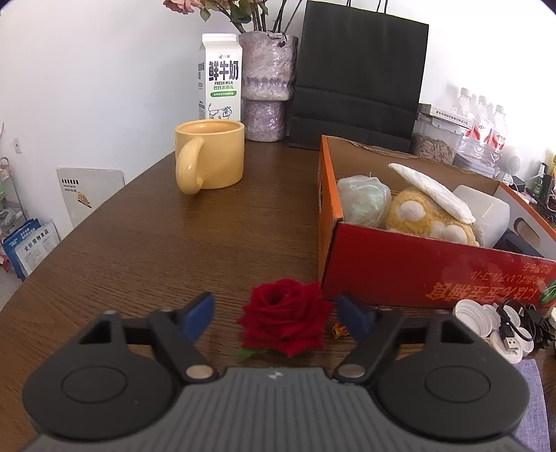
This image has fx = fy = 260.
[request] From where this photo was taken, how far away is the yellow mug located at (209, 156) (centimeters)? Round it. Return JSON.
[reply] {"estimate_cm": 30}
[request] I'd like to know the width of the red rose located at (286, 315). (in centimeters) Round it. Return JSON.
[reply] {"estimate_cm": 5}
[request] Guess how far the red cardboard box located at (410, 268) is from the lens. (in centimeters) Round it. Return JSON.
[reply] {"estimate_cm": 16}
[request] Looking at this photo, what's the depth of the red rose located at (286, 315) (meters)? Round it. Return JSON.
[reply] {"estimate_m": 0.14}
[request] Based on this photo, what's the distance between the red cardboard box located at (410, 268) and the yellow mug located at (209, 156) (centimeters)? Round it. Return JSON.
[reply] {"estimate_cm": 25}
